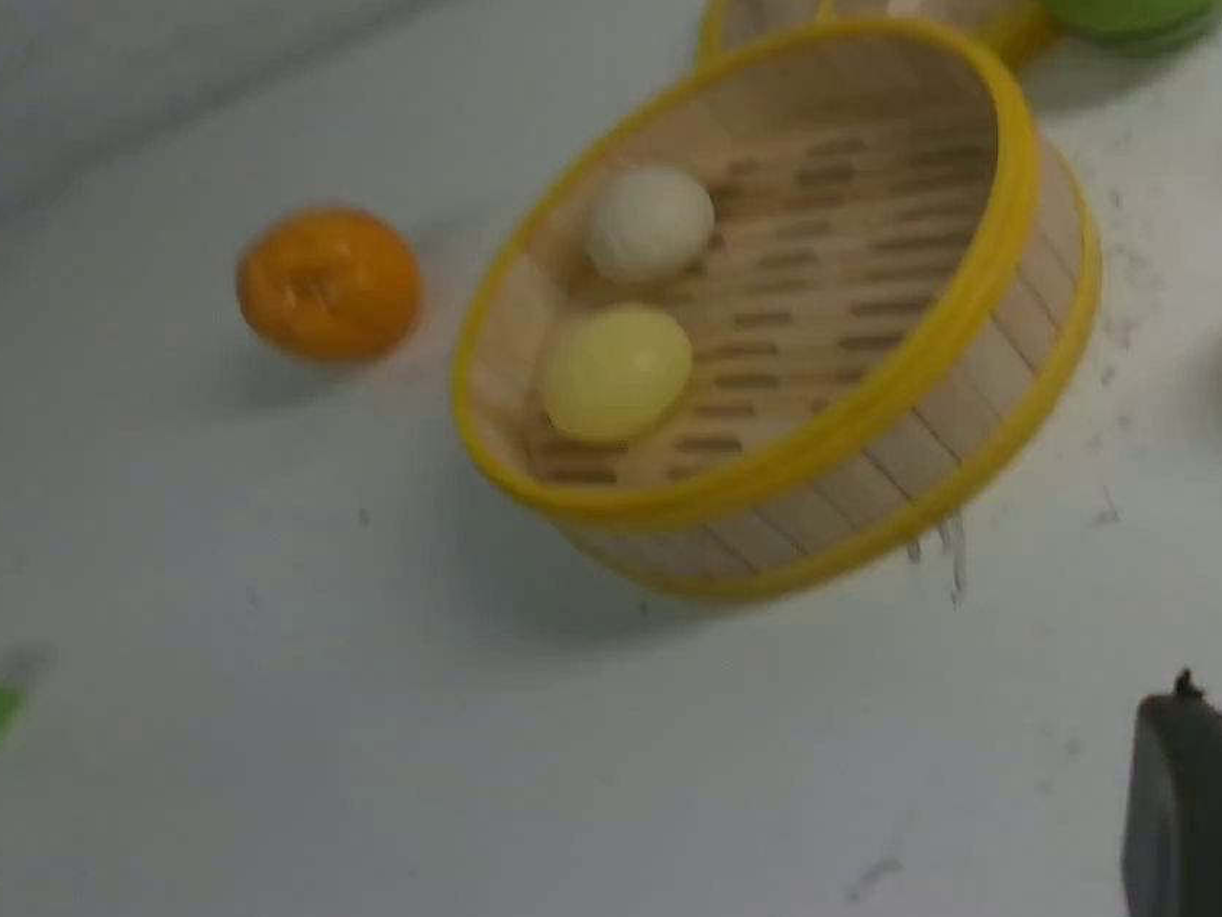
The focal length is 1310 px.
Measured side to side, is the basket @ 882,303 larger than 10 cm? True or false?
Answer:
true
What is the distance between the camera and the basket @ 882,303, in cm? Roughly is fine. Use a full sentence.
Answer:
In this image, the depth of the basket @ 882,303 is roughly 42 cm.
